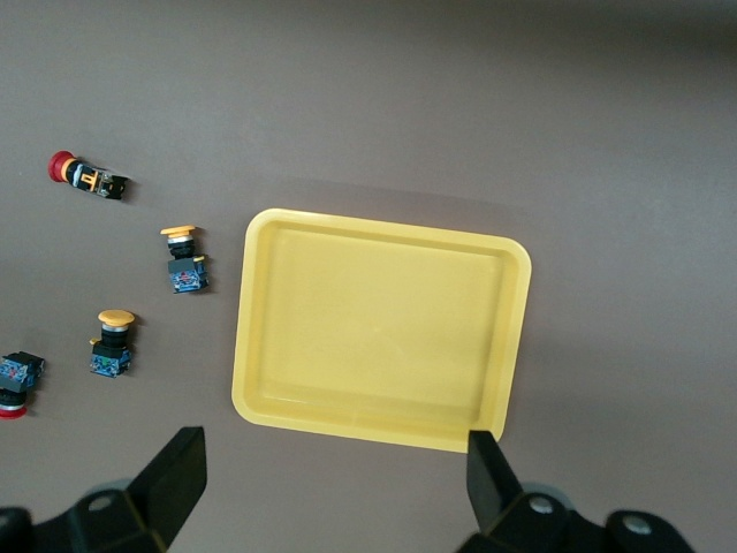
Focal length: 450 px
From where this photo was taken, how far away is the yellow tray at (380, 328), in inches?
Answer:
21.8 in
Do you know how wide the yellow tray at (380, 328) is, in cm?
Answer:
33.2 cm
